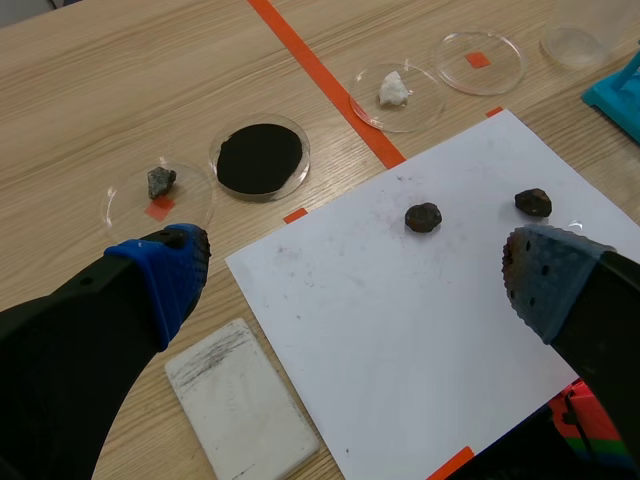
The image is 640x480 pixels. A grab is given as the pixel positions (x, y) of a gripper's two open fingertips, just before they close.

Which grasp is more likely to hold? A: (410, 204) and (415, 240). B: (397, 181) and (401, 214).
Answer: A

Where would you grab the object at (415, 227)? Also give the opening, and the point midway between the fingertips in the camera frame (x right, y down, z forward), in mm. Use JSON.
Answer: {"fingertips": [[418, 201], [428, 242]], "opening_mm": 38, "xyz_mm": [82, -21, 322]}

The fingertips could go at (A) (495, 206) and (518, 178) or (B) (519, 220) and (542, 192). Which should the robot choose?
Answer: B

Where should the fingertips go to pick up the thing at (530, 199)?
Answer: [[499, 188], [560, 226]]

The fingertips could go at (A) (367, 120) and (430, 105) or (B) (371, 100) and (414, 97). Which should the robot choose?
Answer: B

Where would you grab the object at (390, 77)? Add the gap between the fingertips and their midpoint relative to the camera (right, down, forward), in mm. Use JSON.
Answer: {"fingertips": [[368, 92], [416, 91]], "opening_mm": 47, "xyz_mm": [68, -154, 388]}

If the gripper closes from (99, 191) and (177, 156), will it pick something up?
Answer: No

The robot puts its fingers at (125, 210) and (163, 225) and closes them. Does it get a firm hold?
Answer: No

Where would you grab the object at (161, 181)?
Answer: [[145, 181], [182, 194]]

